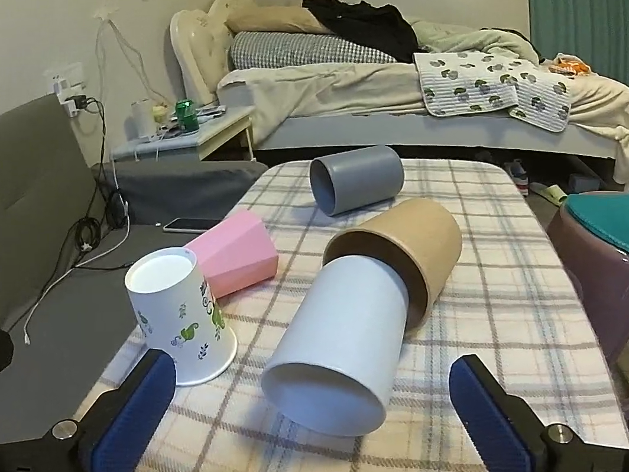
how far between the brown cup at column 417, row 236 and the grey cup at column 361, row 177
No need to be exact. 7 inches
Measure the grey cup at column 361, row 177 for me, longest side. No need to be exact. 5 inches
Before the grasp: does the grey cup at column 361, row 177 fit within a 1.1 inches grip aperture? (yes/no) no
